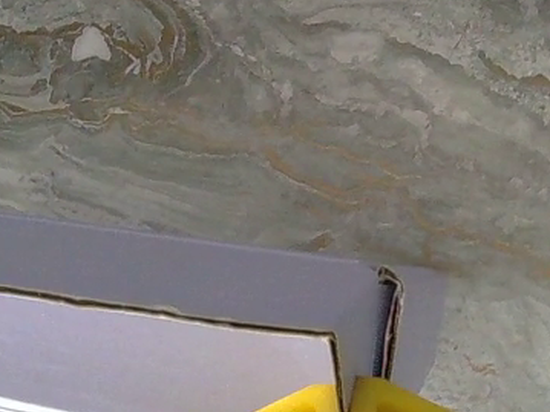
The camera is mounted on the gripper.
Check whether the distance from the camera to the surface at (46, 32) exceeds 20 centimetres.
yes
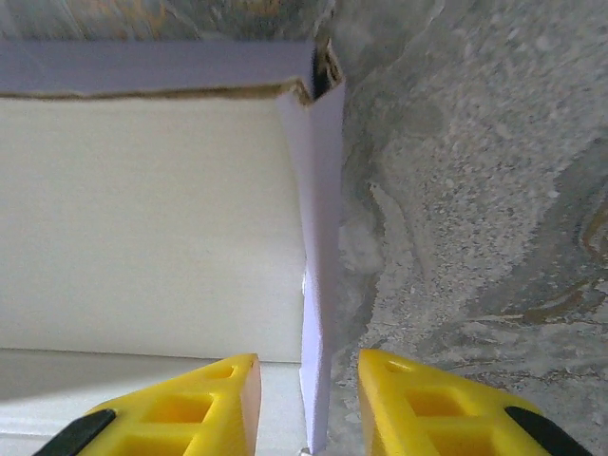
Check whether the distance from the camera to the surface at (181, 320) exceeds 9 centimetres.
yes
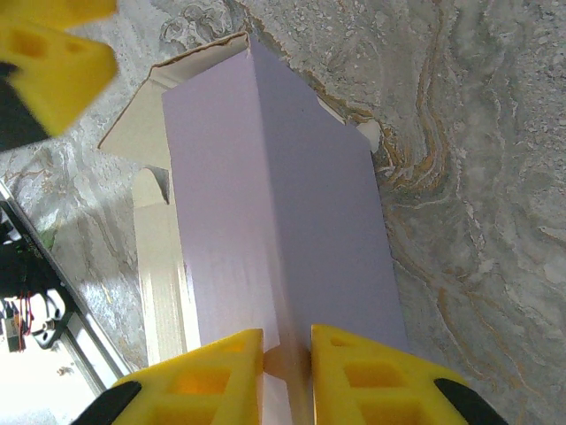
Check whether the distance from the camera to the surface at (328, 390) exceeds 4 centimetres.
yes
